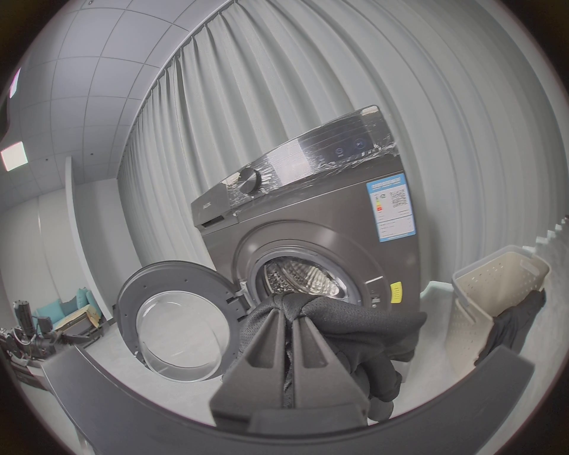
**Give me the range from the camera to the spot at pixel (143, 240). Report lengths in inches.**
Around 81.2 inches.

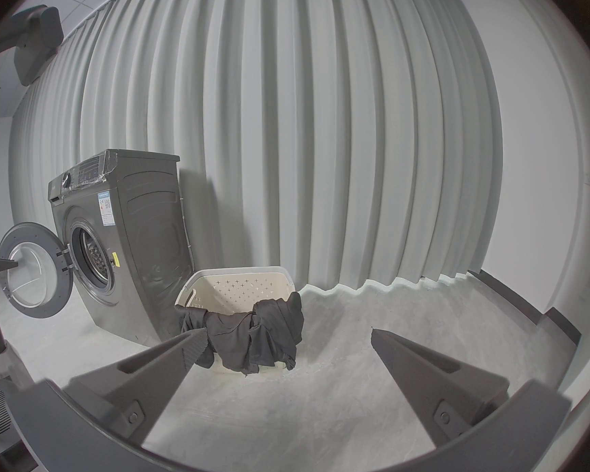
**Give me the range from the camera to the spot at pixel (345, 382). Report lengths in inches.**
Around 21.2 inches.

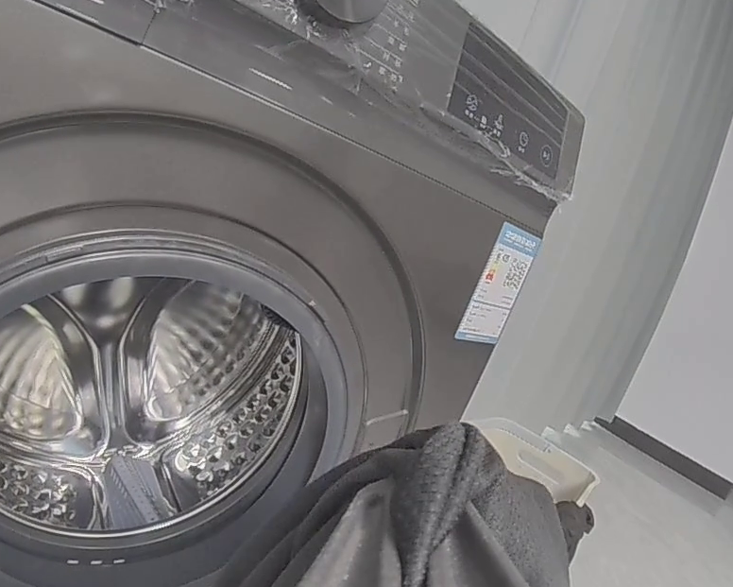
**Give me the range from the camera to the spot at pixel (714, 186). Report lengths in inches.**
Around 81.9 inches.

